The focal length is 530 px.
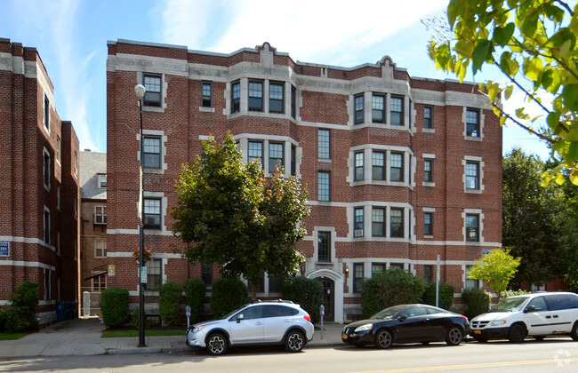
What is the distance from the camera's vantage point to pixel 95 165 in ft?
139

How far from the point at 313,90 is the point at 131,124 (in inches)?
357

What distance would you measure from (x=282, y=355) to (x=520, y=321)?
8815 millimetres

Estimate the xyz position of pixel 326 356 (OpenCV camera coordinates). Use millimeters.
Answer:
(1075, 4843, 15070)

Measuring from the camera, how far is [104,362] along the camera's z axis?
1419 cm

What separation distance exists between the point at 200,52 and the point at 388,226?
12390 mm

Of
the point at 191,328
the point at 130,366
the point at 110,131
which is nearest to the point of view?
the point at 130,366

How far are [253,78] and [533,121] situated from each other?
69.8ft

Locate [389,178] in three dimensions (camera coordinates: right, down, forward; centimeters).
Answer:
(506, -38, 2658)

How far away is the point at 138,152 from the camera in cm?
2427

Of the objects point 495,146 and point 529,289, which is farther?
point 529,289

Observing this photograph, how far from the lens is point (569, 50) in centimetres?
334

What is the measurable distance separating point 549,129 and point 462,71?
0.88 m

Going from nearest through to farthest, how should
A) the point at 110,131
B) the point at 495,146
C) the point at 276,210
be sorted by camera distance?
the point at 276,210 → the point at 110,131 → the point at 495,146

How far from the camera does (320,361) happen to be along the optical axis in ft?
45.3

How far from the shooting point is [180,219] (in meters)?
19.2

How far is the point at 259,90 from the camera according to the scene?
25.1 m

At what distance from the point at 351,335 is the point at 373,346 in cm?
118

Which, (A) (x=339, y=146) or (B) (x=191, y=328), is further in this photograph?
(A) (x=339, y=146)

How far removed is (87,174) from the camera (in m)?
41.0

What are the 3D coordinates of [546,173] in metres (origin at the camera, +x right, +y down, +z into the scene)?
(2.45, -0.12, 5.04)

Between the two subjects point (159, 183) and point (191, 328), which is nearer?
point (191, 328)

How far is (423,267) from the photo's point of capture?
92.5ft
